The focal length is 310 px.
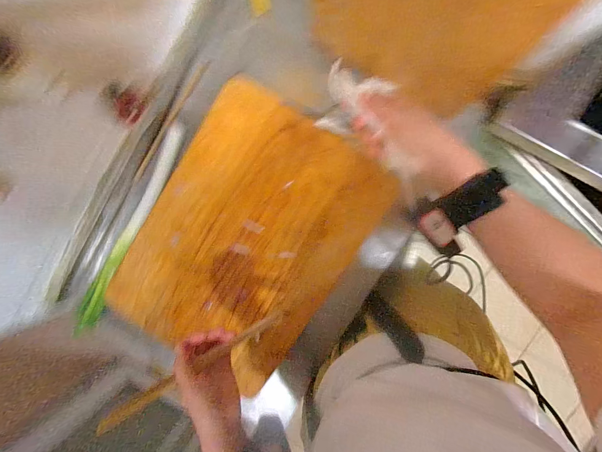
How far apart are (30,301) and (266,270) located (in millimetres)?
395

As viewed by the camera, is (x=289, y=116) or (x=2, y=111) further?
(x=289, y=116)

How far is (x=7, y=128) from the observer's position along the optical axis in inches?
12.22

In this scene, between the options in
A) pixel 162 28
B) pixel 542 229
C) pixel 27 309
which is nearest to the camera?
pixel 542 229

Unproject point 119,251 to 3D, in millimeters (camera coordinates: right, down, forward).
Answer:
(-314, 44, 529)

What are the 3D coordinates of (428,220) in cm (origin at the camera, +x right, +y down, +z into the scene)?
(13.4, -0.6, 32.1)

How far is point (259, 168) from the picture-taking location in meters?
0.478

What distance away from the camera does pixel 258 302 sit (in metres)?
0.495

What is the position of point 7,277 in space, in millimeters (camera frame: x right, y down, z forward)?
(-419, 74, 436)

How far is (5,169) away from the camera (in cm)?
33.6

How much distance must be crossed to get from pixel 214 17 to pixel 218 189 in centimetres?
27.0

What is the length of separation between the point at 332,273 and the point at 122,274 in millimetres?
365

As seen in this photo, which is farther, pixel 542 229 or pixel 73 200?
pixel 73 200

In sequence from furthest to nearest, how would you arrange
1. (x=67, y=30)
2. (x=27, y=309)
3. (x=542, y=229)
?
(x=27, y=309)
(x=67, y=30)
(x=542, y=229)

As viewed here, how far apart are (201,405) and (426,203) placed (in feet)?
1.150

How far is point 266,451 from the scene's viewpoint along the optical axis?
1.198ft

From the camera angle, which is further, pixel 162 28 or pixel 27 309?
pixel 27 309

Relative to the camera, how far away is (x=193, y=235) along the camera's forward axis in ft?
1.636

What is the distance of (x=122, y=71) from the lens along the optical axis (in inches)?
16.38

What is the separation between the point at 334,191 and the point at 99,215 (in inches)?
15.62

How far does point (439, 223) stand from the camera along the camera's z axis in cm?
31.9

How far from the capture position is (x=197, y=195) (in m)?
0.493

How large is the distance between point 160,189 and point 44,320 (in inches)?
13.01
